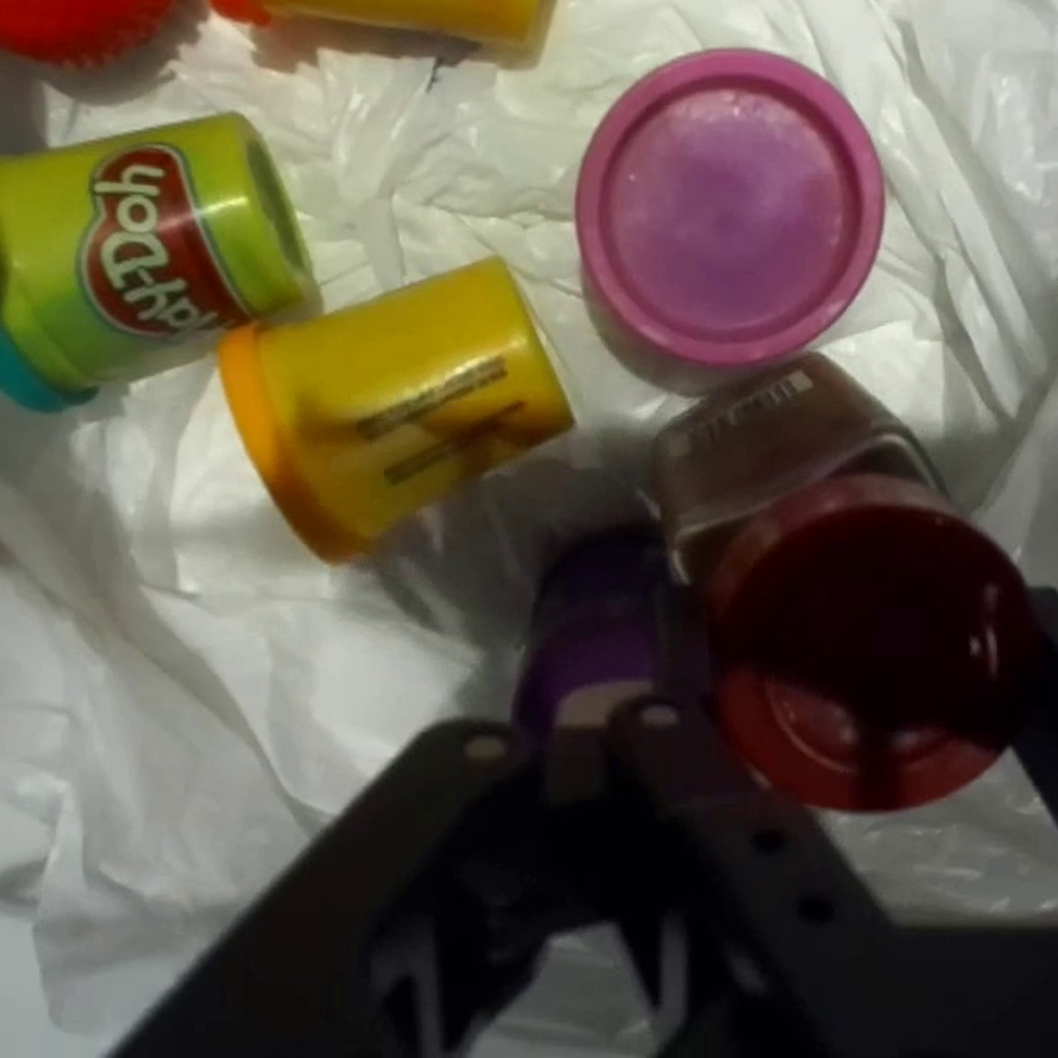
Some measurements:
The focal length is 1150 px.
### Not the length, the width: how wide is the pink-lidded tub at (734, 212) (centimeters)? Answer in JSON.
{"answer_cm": 5.1}

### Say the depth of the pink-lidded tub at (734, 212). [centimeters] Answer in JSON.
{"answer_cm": 19.4}

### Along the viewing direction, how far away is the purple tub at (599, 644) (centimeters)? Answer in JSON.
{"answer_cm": 21.2}

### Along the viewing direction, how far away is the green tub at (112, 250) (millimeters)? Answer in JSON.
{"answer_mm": 205}

